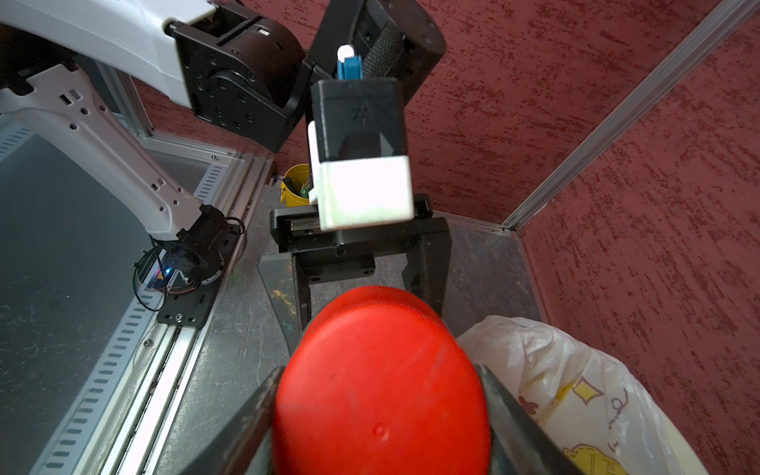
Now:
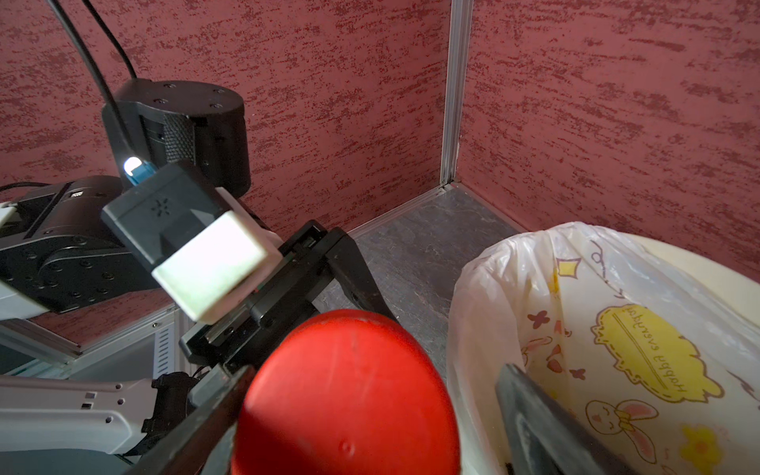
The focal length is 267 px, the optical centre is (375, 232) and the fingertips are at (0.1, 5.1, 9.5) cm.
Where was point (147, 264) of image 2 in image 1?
[322, 153]
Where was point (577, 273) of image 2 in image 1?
[590, 401]
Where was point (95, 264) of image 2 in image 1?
[248, 102]
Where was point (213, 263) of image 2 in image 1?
[370, 189]
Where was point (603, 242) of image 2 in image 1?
[634, 397]
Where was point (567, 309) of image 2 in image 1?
[556, 419]
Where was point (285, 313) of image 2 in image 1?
[354, 252]
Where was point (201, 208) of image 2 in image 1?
[387, 137]
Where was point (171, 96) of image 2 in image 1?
[396, 4]
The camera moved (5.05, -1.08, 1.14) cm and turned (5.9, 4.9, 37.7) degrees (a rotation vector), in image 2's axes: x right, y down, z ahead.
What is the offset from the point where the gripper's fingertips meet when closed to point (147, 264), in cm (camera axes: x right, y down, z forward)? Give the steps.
In image 1: (322, 153)
Lens distortion: small
Without the rotation = (322, 153) rotated by (-5.9, -4.9, -37.7) degrees = (271, 235)
Shift in x = 271 − 147 = 124 px
Pixels from centre = 271 − 375 = -104 px
Depth = (focal length × move right − pixels from centre × move ahead) / shift = (267 × 5.05 − (-104) × 1.14) / 124 = (1348.35 − (-118.56)) / 124 = 1466.91 / 124 = 11.8 cm
Right of the camera = (x − centre x) × depth / focal length = (147 − 375) × 11.8 / 267 = -10.1 cm
Down from the camera = (y − centre y) × depth / focal length = (264 − 232) × 11.8 / 267 = 1.4 cm
Offset = (right, down, depth) − fingertips = (-10.1, 1.4, 11.8) − (0.1, 5.1, 9.5) = (-10.2, -3.7, 2.3) cm
If I closed now, would that point be between the fingertips? no
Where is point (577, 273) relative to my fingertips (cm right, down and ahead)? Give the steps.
In image 1: (590, 401)
Lens distortion: small, but non-square pixels can throw off triangulation
Depth by eye ≈ 25.6 cm
Right of the camera ≈ 19.4 cm
Down from the camera ≈ 3.7 cm
Offset = (right, down, depth) − fingertips = (19.4, 3.7, 25.6) − (0.1, 5.1, 9.5) = (19.3, -1.4, 16.1) cm
If I closed now, would that point be between the fingertips? no
